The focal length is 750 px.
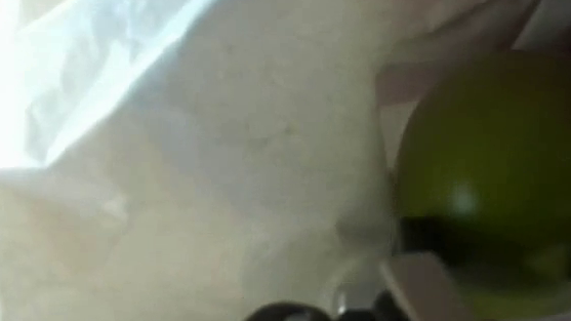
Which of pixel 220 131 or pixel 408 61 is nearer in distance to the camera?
pixel 220 131

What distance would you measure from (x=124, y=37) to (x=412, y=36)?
0.257ft

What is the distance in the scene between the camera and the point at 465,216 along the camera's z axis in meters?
0.150

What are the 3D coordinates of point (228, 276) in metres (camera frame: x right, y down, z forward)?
(-0.012, 0.024, 0.159)

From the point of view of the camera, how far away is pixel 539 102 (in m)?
0.146

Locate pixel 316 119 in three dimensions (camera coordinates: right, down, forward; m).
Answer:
(0.006, -0.008, 0.150)

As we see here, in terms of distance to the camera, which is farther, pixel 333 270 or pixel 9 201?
pixel 333 270

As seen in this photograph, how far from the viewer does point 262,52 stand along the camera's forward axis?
0.433ft

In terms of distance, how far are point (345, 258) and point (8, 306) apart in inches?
2.82

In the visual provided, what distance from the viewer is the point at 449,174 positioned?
0.152 meters

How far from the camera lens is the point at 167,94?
12.5cm

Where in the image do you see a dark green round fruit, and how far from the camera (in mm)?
(508, 143), 145 mm

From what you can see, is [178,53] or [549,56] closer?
[178,53]

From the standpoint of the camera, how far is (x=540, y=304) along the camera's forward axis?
6.18 inches

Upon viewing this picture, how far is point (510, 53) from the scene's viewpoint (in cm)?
15.9

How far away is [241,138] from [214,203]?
0.015 meters

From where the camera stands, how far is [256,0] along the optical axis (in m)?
0.124
